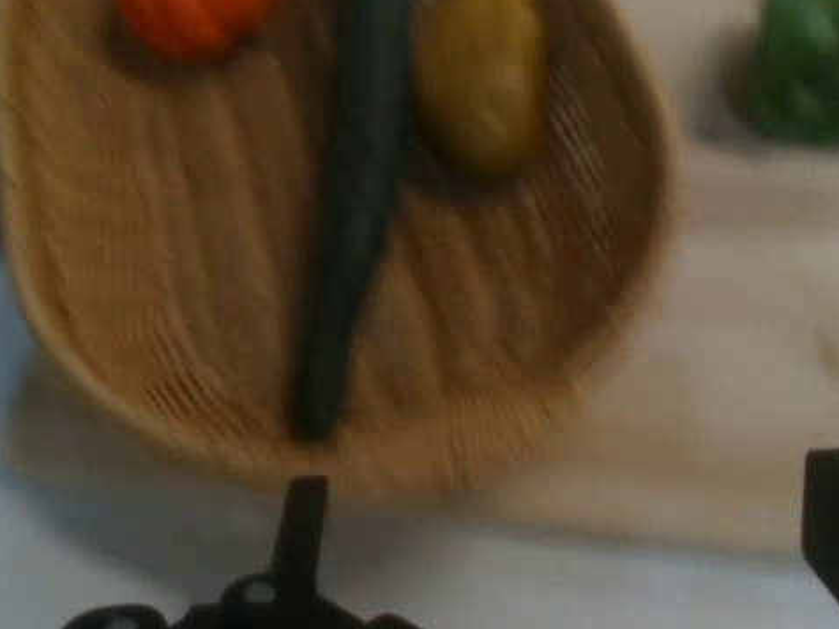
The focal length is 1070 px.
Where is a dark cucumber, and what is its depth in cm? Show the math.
Position in the image: (368, 165)
Endpoints: (327, 164), (403, 171)
Span in pixels = √((403 − 327)² + (171 − 164)²) = 76 px
Physical span ≈ 3.3 cm
Depth = focal length × physical span ÷ span in pixels = 1070 × 3.3 ÷ 76 = 46.5 cm
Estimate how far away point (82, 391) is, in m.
0.382
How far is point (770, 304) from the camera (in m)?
0.452
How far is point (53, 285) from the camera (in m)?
0.423
